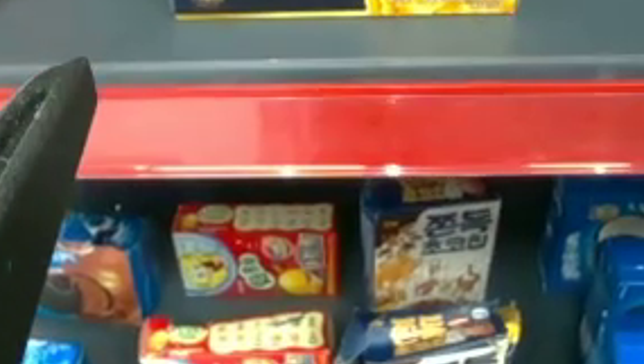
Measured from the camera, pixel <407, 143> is 32 cm away.
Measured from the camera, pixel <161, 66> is 32 cm away.
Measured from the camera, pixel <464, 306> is 54 cm away.
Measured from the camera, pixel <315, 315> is 60 cm away.
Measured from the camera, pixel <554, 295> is 70 cm away.
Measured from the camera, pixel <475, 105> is 31 cm away.
